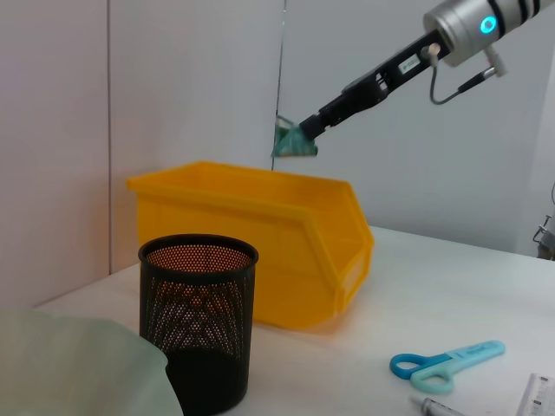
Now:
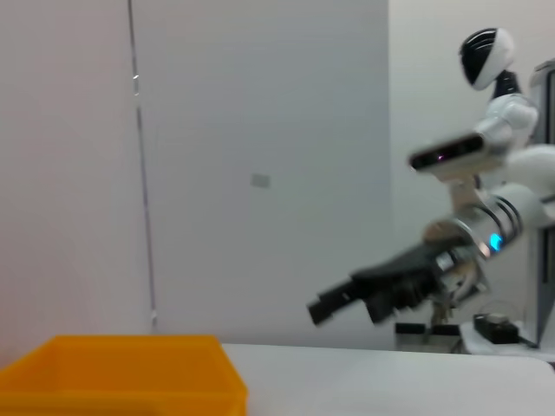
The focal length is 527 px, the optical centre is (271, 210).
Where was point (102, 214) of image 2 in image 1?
[243, 66]
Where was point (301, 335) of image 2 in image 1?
[413, 225]
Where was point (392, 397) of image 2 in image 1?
[511, 285]
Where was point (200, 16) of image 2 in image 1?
out of view
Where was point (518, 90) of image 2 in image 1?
out of view
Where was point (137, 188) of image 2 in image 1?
[275, 51]
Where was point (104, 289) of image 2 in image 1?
[234, 140]
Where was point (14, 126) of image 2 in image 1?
out of view
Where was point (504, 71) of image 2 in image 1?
out of view
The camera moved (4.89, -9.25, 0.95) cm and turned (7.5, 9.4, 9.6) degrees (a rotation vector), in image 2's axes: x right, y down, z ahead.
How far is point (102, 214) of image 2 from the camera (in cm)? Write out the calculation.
Match in image 1: (243, 66)
Lens distortion: small
Without the rotation = (243, 66) rotated by (-7.5, -9.4, -9.6) degrees = (139, 149)
Disparity in y = 149 - 214 = -65 px
Pixels from centre = 149 - 210 = -61 px
Depth = (focal length × move down - pixels from centre × move ahead) / disparity = (527 × (-9.25) - (-61) × 0.95) / (-65) = (-4874.75 - (-57.95)) / (-65) = -4816.8 / (-65) = 74.1 cm
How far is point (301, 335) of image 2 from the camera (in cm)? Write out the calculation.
Match in image 1: (413, 225)
Lens distortion: small
Without the rotation = (413, 225) rotated by (-7.5, -9.4, -9.6) degrees = (331, 277)
Disparity in y = 277 - 335 = -58 px
Pixels from centre = 277 - 210 = 67 px
Depth = (focal length × move down - pixels from centre × move ahead) / disparity = (527 × (-9.25) - 67 × 0.95) / (-58) = (-4874.75 - 63.65) / (-58) = -4938.4 / (-58) = 85.1 cm
